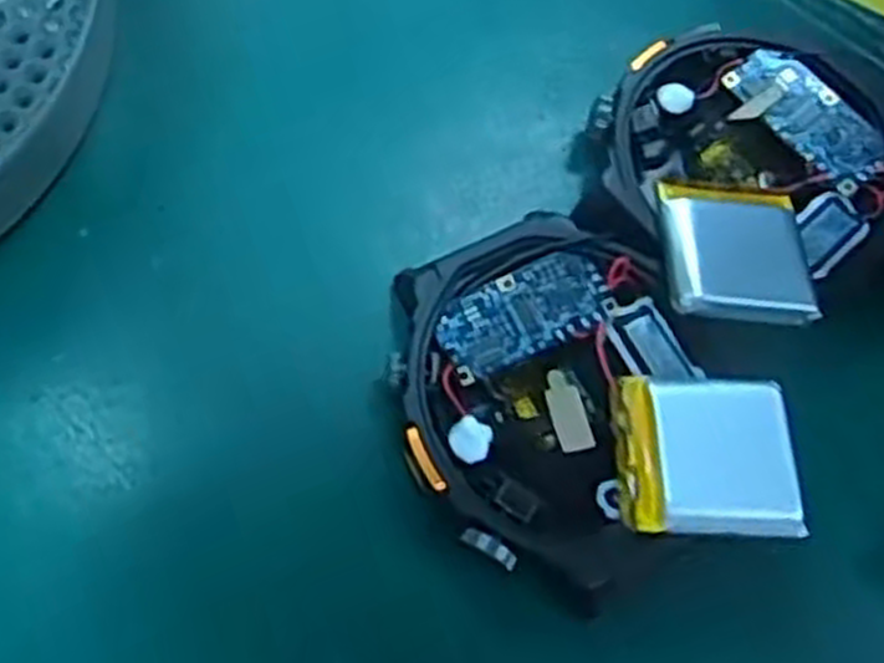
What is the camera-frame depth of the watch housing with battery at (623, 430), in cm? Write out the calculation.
Opposite edges: (399, 414), (789, 414)
Real size across the line of sight ~ 5.7 cm
Size in the image = 789 - 399 = 390 px
Focal length ~ 980 px
Distance from the camera = focal length * real size / size in the image = 980 * 5.7 / 390 = 14.3 cm
